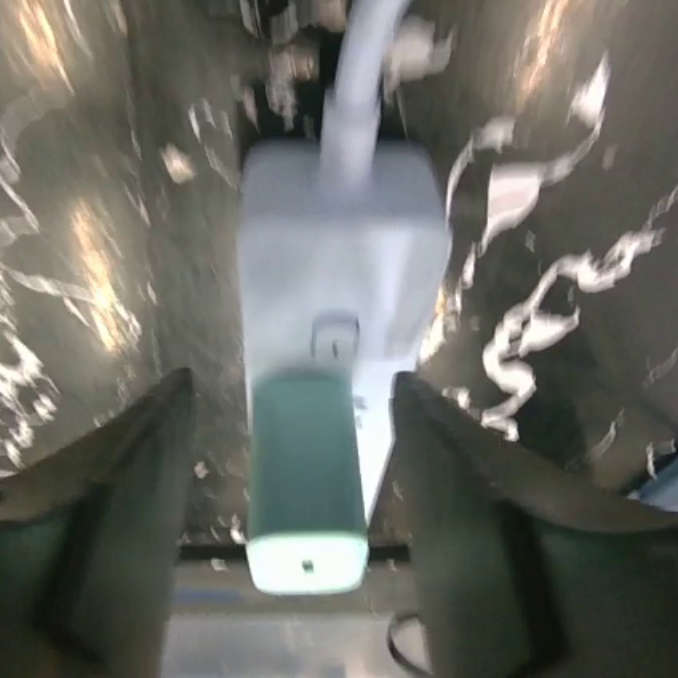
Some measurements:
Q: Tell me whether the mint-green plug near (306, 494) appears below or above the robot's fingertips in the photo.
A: below
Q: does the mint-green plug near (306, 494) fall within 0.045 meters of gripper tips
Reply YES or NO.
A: YES
